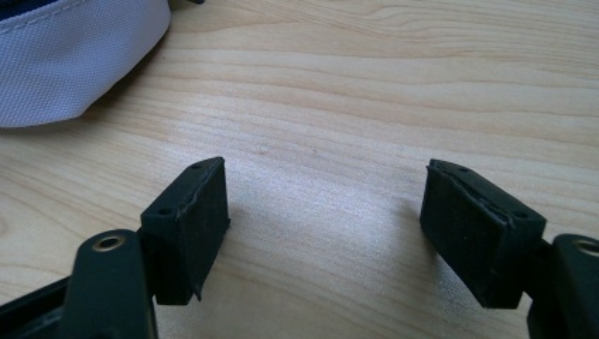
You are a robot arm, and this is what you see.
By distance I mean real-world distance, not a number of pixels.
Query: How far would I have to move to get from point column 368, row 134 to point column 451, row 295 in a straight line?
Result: 6.2 cm
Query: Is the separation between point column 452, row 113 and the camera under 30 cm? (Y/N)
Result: Y
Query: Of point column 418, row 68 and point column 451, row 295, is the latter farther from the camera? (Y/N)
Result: N
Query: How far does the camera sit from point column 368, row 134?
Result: 12.1 cm
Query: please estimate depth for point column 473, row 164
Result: 11.5 cm
